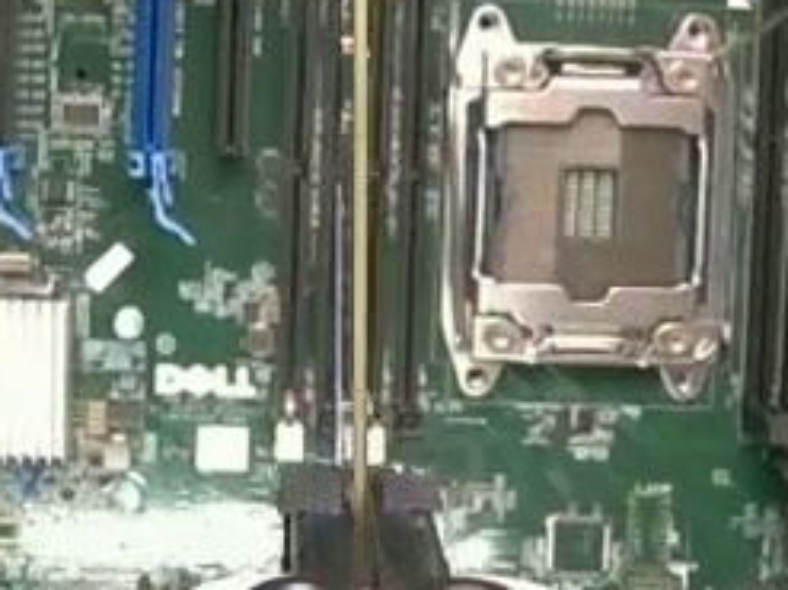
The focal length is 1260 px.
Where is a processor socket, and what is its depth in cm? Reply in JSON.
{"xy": [591, 148], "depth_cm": 33.4}
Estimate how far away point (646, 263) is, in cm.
33.5
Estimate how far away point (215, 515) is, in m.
0.337
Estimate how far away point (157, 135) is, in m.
0.325
